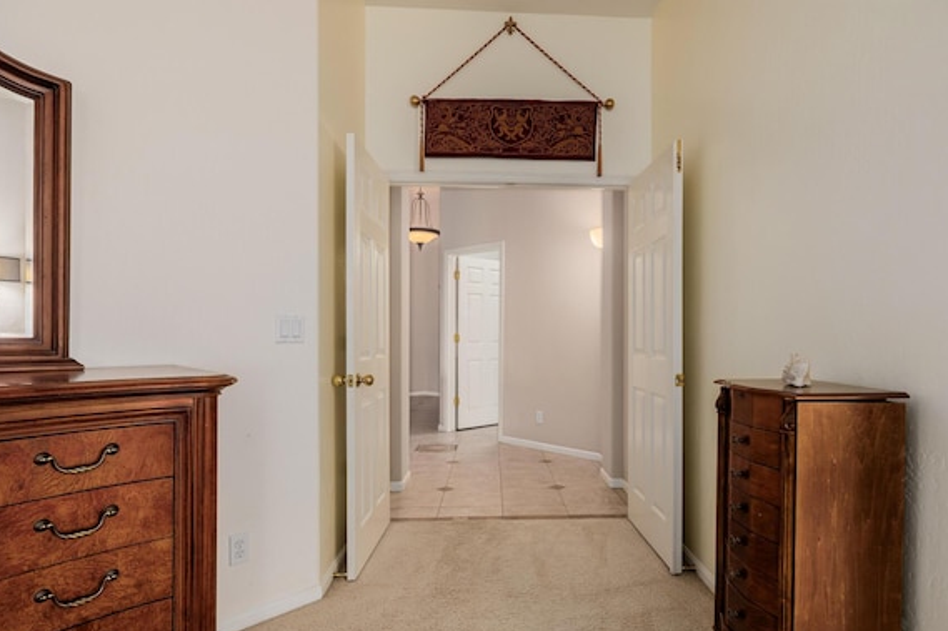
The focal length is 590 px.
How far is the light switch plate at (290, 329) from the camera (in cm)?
237.1
